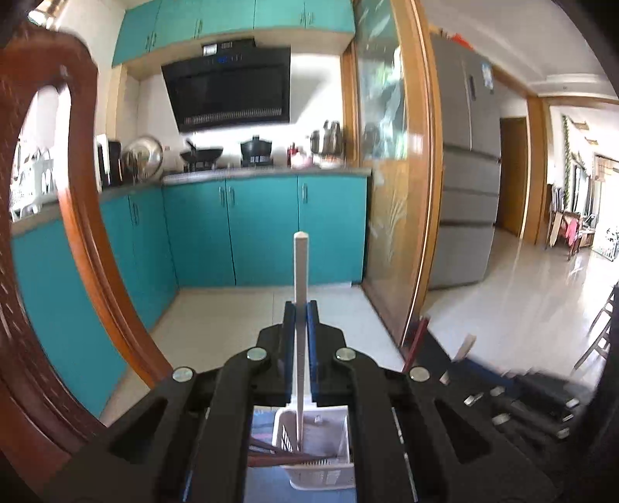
The surface at (327, 258) lies at roughly 1.52 meters from the camera.
From the viewpoint of this photo, the surface at (347, 113) is 1.61 meters away.
From the viewpoint of this photo, the surface at (486, 147) is 1.15 meters away.
